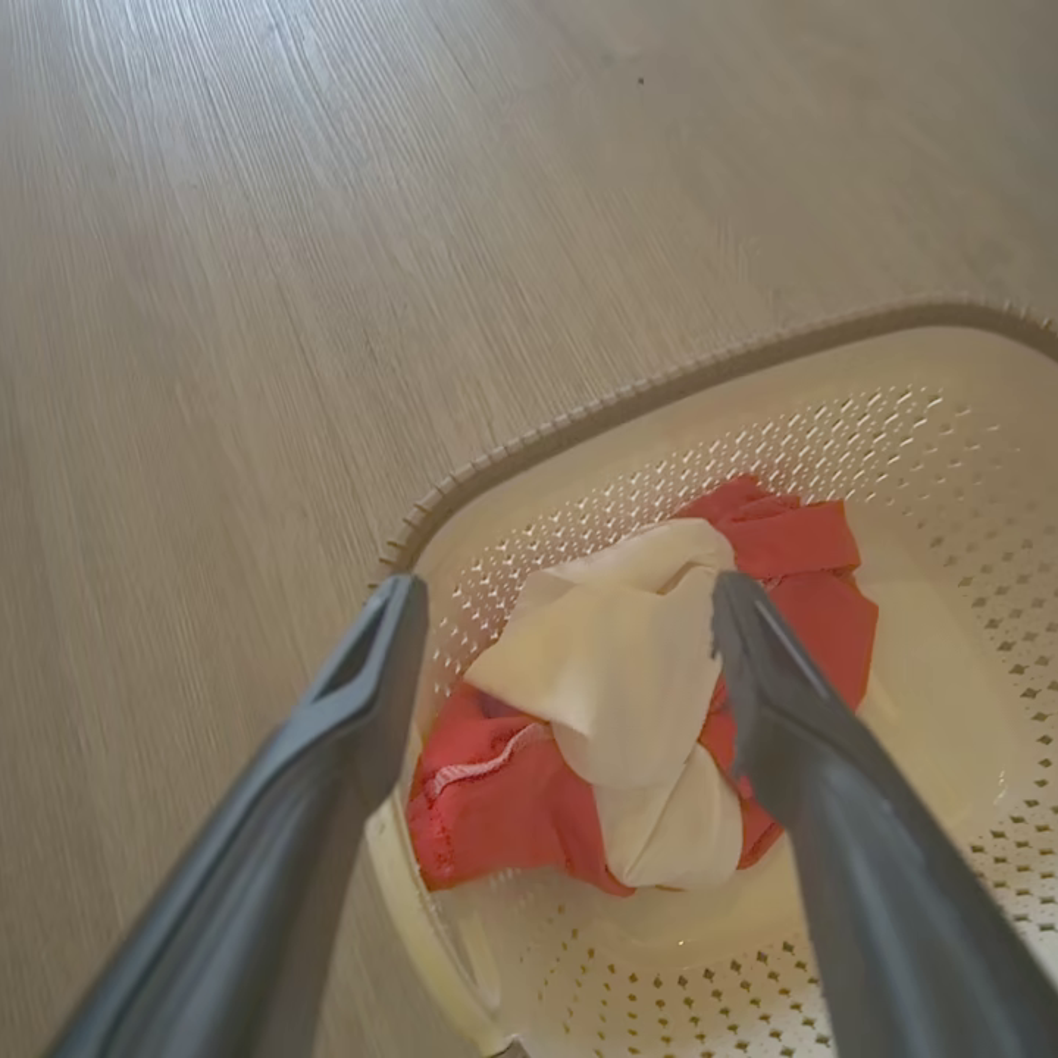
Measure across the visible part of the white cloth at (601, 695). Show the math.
Real span ≈ 12.5 cm
Endpoints: (597, 552), (607, 862)
Span in the image = sqrt((607 - 597)^2 + (862 - 552)^2) = 310 px
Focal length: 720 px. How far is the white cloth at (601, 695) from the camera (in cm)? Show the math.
Distance from the camera = focal length * real span / span in the image = 720 * 12.5 / 310 = 29.0 cm
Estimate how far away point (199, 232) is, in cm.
50.7
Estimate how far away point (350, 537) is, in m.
0.420
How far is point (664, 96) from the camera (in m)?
0.532
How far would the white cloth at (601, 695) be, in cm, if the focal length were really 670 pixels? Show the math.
Distance from the camera = focal length * real span / span in the image = 670 * 12.5 / 310 = 27.0 cm
